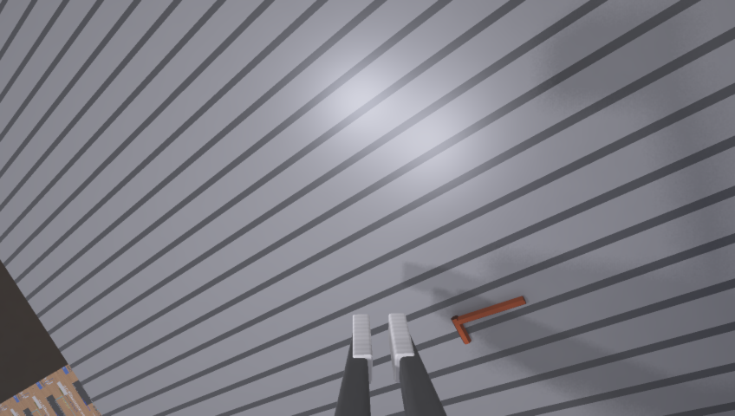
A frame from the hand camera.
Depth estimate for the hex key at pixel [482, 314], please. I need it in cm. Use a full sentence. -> The estimated depth of the hex key at pixel [482, 314] from the camera is 19.0 cm.
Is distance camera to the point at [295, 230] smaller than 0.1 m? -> No
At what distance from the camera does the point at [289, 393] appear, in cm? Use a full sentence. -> The point at [289, 393] lies at roughly 25.6 cm from the camera.
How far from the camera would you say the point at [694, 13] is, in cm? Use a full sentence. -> The estimated depth of the point at [694, 13] from the camera is 13.8 cm.
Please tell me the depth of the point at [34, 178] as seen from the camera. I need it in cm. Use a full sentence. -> From where the picture was taken, the point at [34, 178] is about 29.2 cm away.
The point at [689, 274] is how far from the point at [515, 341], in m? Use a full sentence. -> The distance of the point at [515, 341] from the point at [689, 274] is about 0.083 m.
